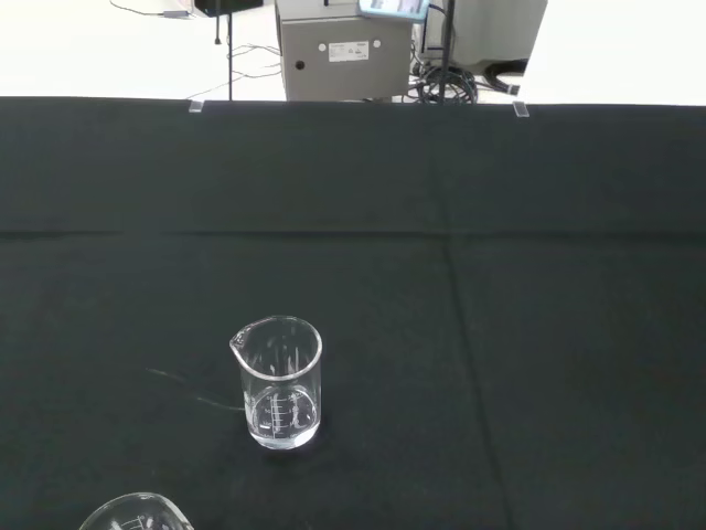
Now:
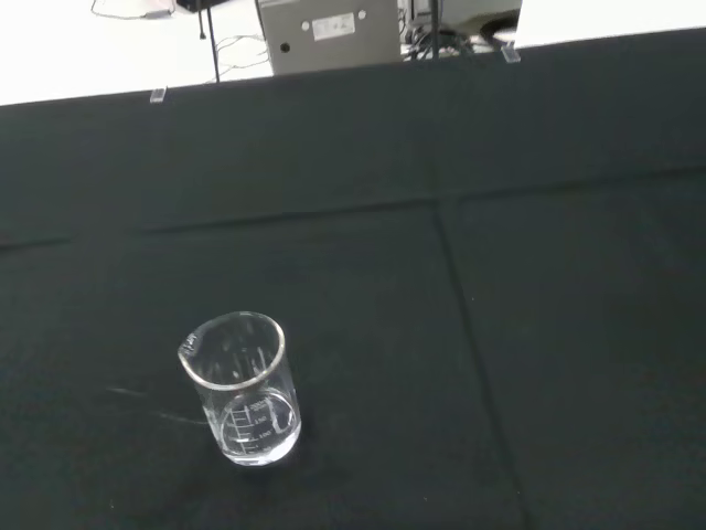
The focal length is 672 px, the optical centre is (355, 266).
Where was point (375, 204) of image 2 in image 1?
[393, 232]
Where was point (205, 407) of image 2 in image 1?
[245, 393]
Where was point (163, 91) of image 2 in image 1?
[202, 103]
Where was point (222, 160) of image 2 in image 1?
[255, 175]
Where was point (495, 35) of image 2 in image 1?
[499, 77]
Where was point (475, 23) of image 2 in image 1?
[483, 64]
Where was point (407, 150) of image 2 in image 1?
[424, 186]
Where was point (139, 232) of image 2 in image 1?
[178, 232]
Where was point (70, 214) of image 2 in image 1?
[114, 208]
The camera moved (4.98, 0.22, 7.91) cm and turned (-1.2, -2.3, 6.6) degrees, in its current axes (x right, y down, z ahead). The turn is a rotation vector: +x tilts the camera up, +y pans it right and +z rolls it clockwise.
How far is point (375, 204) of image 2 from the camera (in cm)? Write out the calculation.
Same point in image 1: (393, 232)
Lens distortion: small
Corrected for the turn = (393, 232) rotated by (1.2, 2.3, -6.6) degrees = (415, 212)
Parallax in x = 415 − 375 = 40 px
Pixels from centre = 415 − 355 = 60 px
Depth = (focal length × move right − pixels from centre × move ahead) / parallax = (672 × 4.98 − 60 × 7.91) / 40 = (3346.56 − 474.6) / 40 = 2871.96 / 40 = 71.8 cm
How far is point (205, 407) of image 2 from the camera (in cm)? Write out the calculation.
Same point in image 1: (245, 393)
Lens distortion: small
Corrected for the turn = (245, 393) rotated by (1.2, 2.3, -6.6) degrees = (287, 388)
Parallax in x = 287 − 205 = 82 px
Pixels from centre = 287 − 355 = -68 px
Depth = (focal length × move right − pixels from centre × move ahead) / parallax = (672 × 4.98 − (-68) × 7.91) / 82 = (3346.56 − (-537.88)) / 82 = 3884.44 / 82 = 47.4 cm
